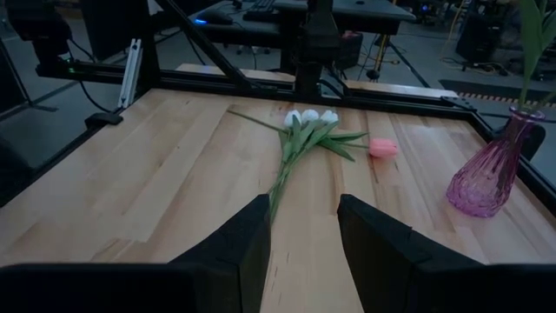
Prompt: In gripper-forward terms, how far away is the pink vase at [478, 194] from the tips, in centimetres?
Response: 23.5 centimetres

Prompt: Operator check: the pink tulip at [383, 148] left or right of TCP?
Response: right

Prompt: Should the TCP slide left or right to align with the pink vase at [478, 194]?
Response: right

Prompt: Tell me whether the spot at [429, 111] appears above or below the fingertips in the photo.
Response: above

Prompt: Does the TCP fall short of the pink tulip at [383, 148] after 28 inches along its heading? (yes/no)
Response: no

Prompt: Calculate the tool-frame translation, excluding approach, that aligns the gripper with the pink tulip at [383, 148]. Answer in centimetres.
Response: 15.8 centimetres right, then 9.3 centimetres down

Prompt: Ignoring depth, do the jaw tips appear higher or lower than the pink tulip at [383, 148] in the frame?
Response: lower

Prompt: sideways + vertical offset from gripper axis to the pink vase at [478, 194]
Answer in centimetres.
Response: 25.0 centimetres right, then 12.0 centimetres down

